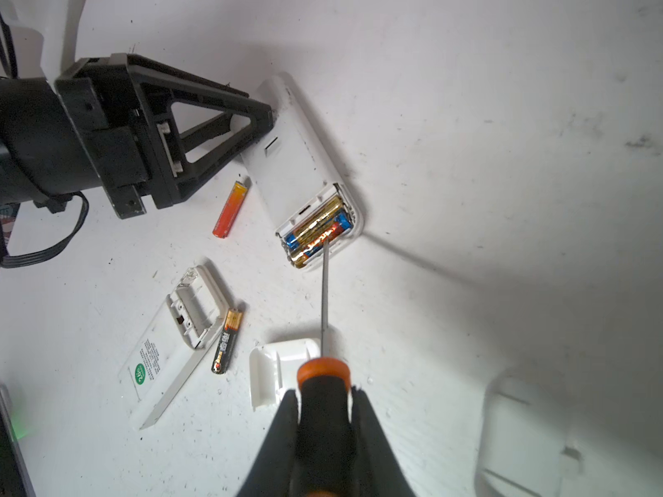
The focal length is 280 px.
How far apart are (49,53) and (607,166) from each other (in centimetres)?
24.5

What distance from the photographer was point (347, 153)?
178mm

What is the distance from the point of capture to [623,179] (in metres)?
0.12

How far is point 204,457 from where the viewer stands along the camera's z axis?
0.662ft

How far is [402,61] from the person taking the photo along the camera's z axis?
16.7 cm

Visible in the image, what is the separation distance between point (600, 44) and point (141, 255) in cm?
35.4

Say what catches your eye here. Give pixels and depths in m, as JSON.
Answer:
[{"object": "remote", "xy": [296, 146], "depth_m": 0.176}]

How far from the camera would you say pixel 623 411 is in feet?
0.36

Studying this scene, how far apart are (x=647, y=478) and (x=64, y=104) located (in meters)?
0.27

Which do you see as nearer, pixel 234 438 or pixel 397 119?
pixel 397 119

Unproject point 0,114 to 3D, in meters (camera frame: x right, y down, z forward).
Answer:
(-0.157, -0.059, 0.128)

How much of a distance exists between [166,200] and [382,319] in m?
0.14

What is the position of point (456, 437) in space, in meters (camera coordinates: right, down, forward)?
(0.057, 0.082, 0.132)

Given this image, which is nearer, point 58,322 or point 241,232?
point 241,232

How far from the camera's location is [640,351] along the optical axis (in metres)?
0.11

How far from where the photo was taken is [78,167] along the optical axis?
0.477ft

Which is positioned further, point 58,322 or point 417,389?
point 58,322

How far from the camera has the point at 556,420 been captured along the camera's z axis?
117 mm
